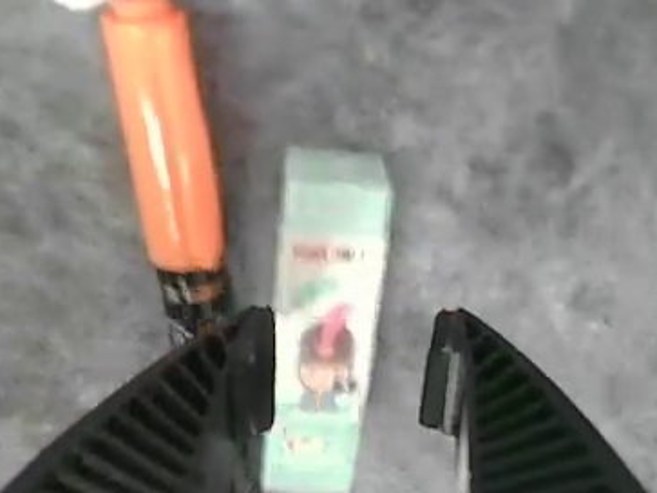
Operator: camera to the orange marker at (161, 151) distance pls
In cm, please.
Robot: 12.6 cm.
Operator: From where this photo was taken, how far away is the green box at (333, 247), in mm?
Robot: 129 mm.
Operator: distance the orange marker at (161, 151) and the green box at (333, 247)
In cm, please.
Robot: 3.0 cm.
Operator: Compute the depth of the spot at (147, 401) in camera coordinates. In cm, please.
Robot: 10.6 cm.
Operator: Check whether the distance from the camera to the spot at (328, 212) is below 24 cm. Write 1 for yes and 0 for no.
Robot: 1
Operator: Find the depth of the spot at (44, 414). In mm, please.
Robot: 164 mm.
